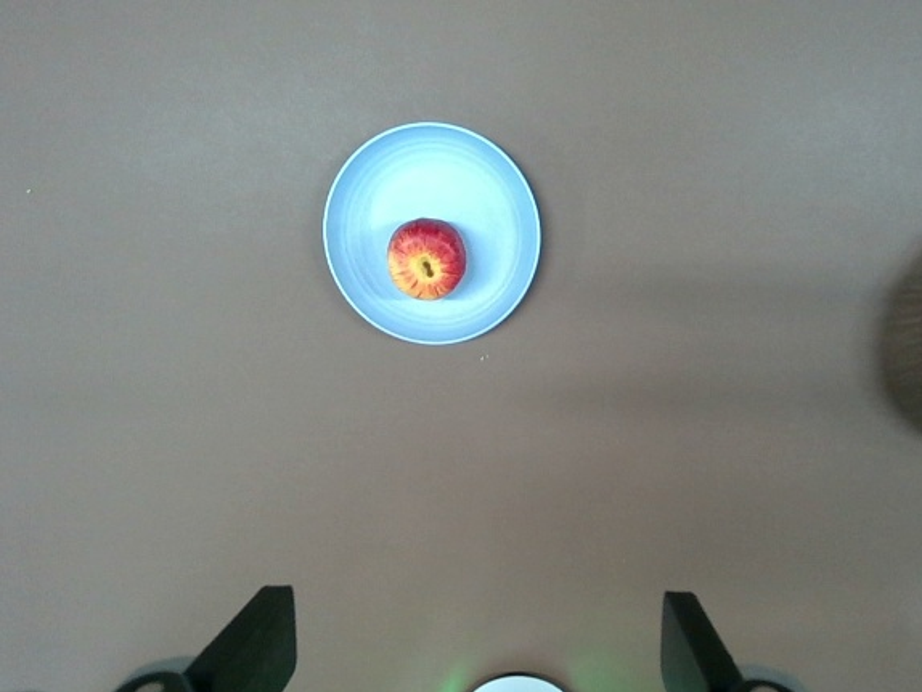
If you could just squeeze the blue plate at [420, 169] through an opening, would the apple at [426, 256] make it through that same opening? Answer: yes
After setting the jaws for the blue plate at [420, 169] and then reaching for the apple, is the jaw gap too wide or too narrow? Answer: too wide
